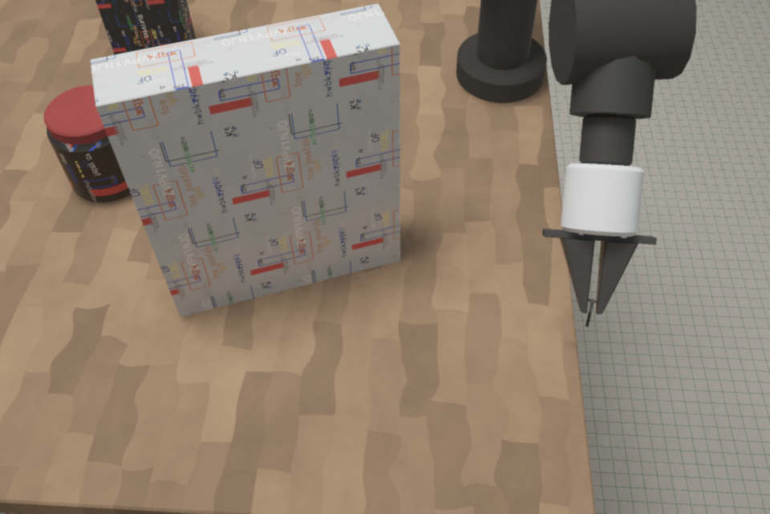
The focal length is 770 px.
camera-to-jar near (84,146) distance ... 79.0 cm
camera-to-box near (261,153) distance ... 63.1 cm
camera-to-spot at pixel (317,24) distance ... 60.6 cm
camera-to-spot at pixel (640,222) distance ... 193.6 cm
camera-to-spot at pixel (748,434) distance ... 157.7 cm
camera-to-spot at pixel (510,115) distance ... 93.8 cm
3D dist the box near (261,153) to the spot at pixel (510,115) ... 40.8 cm
the spot at pixel (658,71) distance from lens ... 60.9 cm
